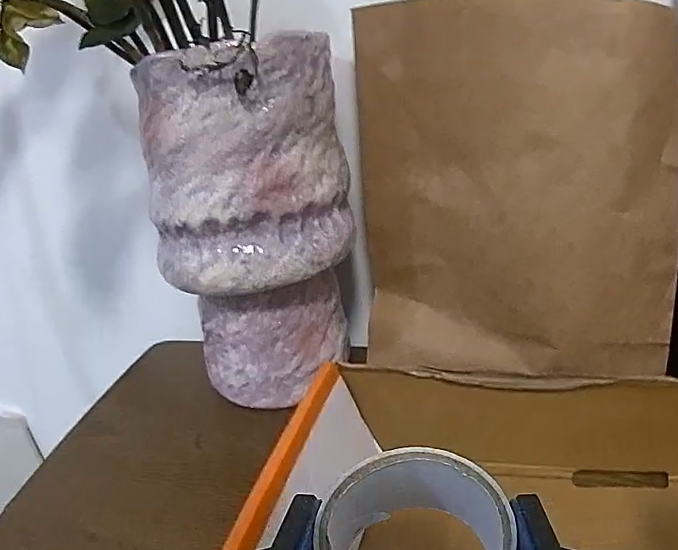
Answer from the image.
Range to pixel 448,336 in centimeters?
33.3 centimetres
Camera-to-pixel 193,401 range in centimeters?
36.8 centimetres
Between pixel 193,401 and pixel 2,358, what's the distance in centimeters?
43.0 centimetres
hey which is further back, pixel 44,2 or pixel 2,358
pixel 2,358
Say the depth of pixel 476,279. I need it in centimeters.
31.6 centimetres
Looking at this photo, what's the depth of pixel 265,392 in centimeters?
34.0 centimetres
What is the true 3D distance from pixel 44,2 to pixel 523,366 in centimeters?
37.8 centimetres
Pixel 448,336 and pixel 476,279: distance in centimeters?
4.4 centimetres
